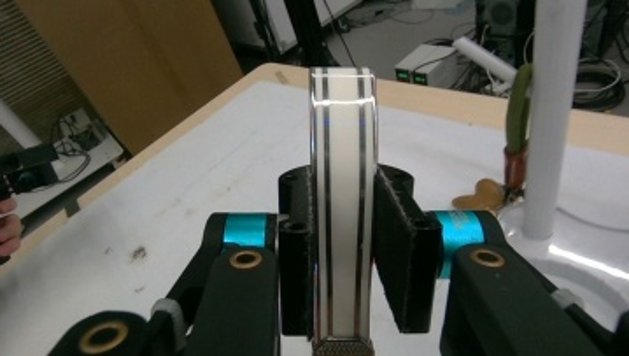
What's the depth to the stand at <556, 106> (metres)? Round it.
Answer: 0.22 metres.
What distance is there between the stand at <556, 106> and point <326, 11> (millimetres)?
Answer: 2346 millimetres.
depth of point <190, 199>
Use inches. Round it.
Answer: 19 inches.
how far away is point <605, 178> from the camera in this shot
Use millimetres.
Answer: 325 millimetres.
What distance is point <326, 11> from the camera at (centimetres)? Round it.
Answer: 235 centimetres.
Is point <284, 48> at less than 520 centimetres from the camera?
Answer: Yes.
